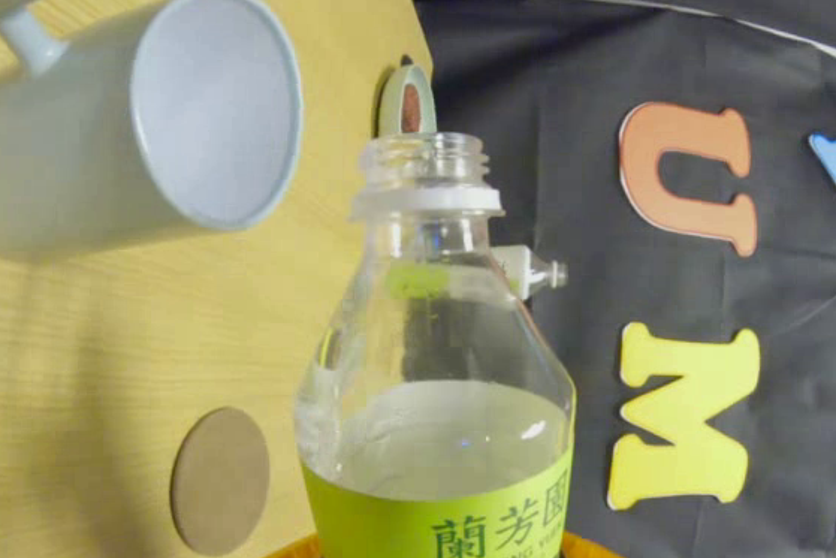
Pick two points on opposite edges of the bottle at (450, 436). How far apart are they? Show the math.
True size ≈ 5.8 cm
Opposite edges: (296, 436), (572, 436)
Size in the image = 572 − 296 = 276 px
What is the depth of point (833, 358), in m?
0.695
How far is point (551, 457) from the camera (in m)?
0.095
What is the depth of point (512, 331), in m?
0.099
